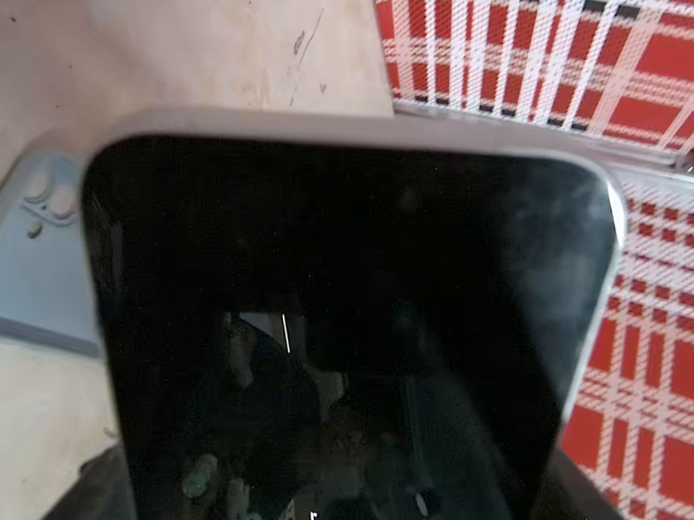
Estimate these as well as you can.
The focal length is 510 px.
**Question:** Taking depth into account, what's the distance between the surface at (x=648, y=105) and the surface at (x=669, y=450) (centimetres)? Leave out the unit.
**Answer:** 40.7

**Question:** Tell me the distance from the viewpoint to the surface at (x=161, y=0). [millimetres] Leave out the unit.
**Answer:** 246

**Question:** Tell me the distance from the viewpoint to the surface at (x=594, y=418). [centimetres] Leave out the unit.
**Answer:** 70.5

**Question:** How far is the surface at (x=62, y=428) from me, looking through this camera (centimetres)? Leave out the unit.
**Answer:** 27.3

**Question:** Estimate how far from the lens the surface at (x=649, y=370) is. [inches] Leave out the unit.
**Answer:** 27.8

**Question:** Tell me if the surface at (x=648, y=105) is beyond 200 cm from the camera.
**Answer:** No

